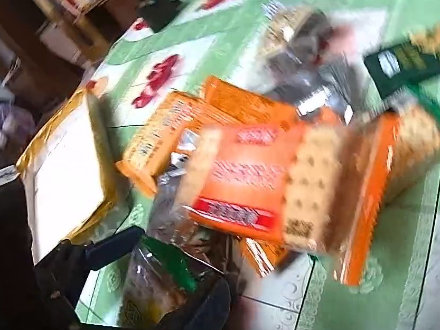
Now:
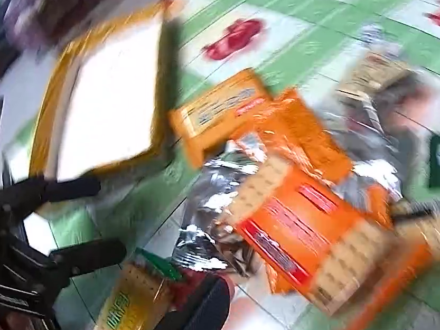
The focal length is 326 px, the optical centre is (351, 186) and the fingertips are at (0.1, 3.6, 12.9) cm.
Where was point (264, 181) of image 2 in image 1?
[203, 156]
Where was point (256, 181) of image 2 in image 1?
[196, 161]
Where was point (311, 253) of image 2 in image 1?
[268, 190]
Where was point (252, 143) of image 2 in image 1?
[188, 141]
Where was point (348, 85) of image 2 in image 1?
[265, 48]
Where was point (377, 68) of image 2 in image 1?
[286, 21]
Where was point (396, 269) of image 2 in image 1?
[373, 162]
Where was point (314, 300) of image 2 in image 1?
[293, 240]
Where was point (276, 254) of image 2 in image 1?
[234, 214]
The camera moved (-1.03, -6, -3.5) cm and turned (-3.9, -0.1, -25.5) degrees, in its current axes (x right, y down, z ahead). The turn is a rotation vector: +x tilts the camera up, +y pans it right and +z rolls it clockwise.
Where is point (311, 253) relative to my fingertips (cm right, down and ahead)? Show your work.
In image 1: (268, 190)
Lens distortion: small
Without the rotation = (268, 190) rotated by (3.9, 0.1, 25.5) degrees = (279, 132)
Shift in y = 132 - 253 = -121 px
Pixels from centre = 132 - 186 = -54 px
Depth = (focal length × move down - pixels from centre × move ahead) / shift = (326 × (-6) - (-54) × (-3.5)) / (-121) = (-1956 - 189) / (-121) = -2145 / (-121) = 17.7 cm
Right of the camera = (x - centre x) × depth / focal length = (311 - 351) × 17.7 / 326 = -2.2 cm
Down from the camera = (y - centre y) × depth / focal length = (253 - 186) × 17.7 / 326 = 3.6 cm
Offset = (right, down, depth) - fingertips = (-2.2, 3.6, 17.7) - (0.1, 3.6, 12.9) = (-2.3, 0.0, 4.8) cm
If I closed now, would that point be between the fingertips? no
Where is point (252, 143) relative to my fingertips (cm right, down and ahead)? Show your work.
In image 1: (188, 141)
Lens distortion: too large to triangulate
Depth by eye ≈ 24.5 cm
Right of the camera ≈ -7.7 cm
Down from the camera ≈ -3.3 cm
Offset = (right, down, depth) - fingertips = (-7.7, -3.3, 24.5) - (0.1, 3.6, 12.9) = (-7.8, -6.9, 11.6) cm
If I closed now, would that point be between the fingertips? no
